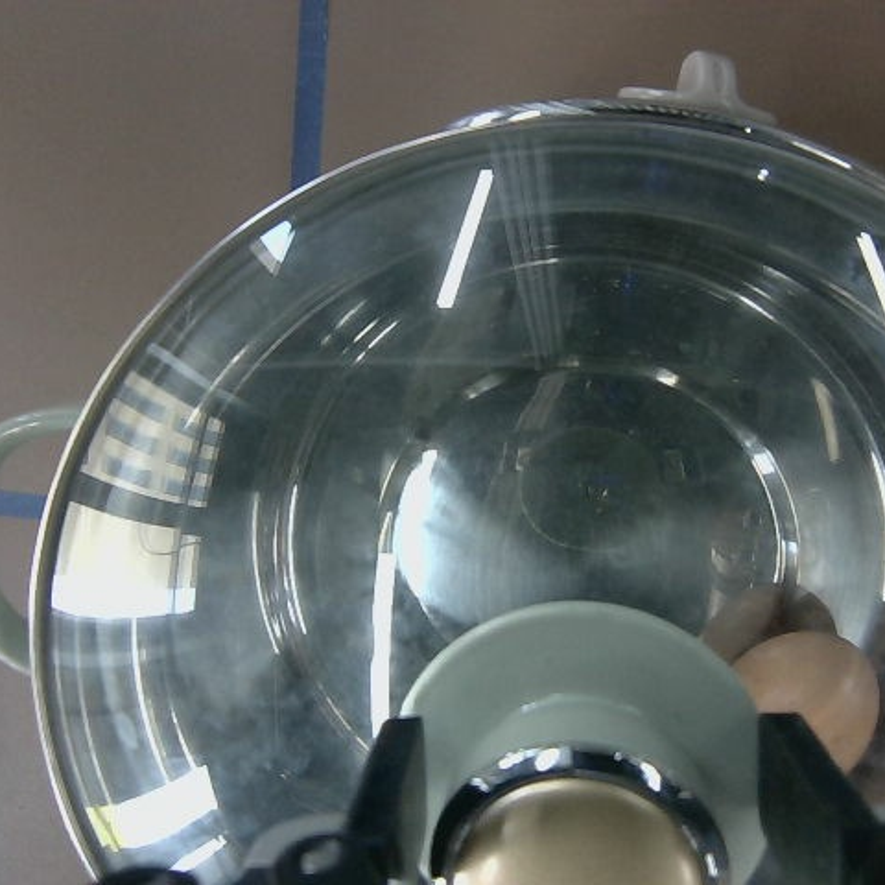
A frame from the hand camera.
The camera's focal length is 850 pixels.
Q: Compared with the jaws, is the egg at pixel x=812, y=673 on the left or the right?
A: right
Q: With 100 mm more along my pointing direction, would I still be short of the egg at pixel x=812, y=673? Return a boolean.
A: false
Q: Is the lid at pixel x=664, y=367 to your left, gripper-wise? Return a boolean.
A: false
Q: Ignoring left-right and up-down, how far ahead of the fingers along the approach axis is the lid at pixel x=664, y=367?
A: 0.084 m
